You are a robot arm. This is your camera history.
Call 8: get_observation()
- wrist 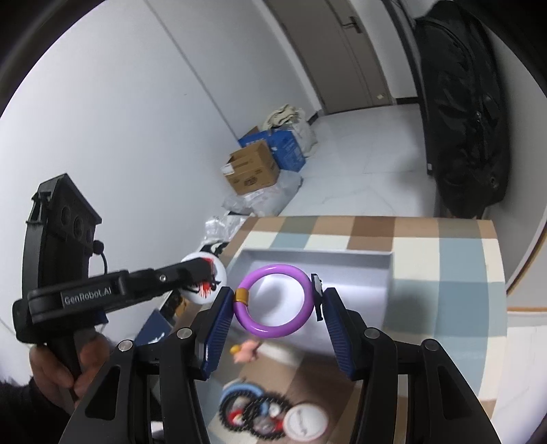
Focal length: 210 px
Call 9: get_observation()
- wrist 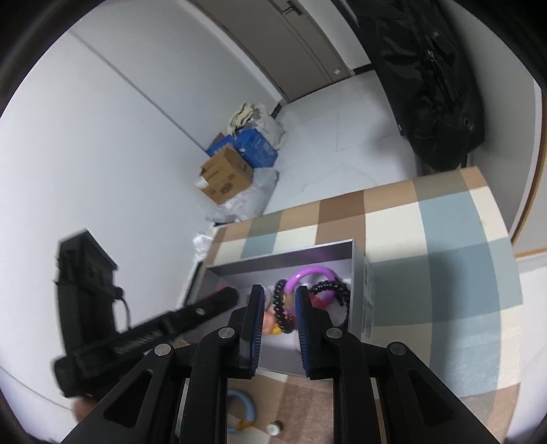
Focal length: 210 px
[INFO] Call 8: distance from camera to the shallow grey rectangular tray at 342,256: 20 cm
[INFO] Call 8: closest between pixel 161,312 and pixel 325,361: pixel 325,361
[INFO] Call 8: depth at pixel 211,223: 111 cm
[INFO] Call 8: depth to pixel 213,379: 21 cm
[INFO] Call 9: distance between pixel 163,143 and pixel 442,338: 135 cm
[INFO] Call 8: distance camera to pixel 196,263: 15 cm
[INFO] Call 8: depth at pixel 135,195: 81 cm
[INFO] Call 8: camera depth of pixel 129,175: 78 cm
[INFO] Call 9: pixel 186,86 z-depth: 114 cm
